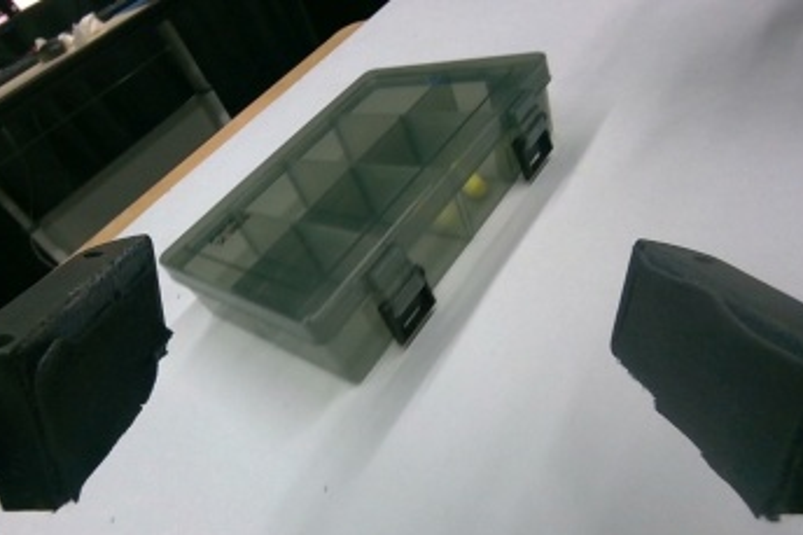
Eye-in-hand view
Operator: If I'm looking through this camera, how far away is the box (mm)?
Robot: 275 mm
Operator: Grasp planning: width of the box (mm)?
Robot: 207 mm
